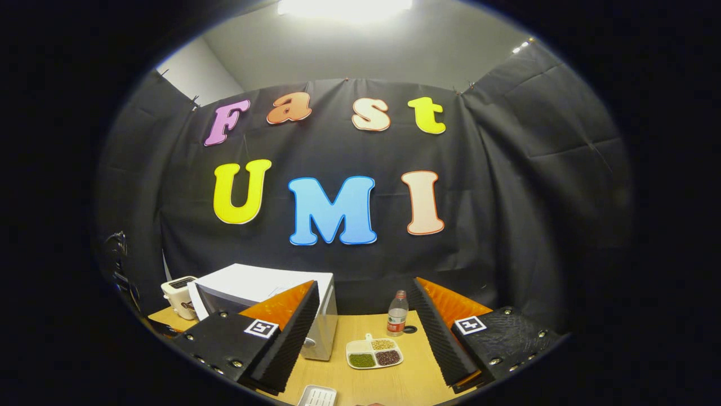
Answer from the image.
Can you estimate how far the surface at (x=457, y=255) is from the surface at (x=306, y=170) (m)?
about 0.764 meters
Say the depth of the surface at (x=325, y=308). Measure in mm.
about 397 millimeters
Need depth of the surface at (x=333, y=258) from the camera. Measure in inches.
about 26.1 inches
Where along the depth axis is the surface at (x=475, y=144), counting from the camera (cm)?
about 71.7 centimeters
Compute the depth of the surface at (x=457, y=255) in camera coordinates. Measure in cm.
about 69.0 centimeters
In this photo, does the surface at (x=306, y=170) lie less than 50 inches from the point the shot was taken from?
yep
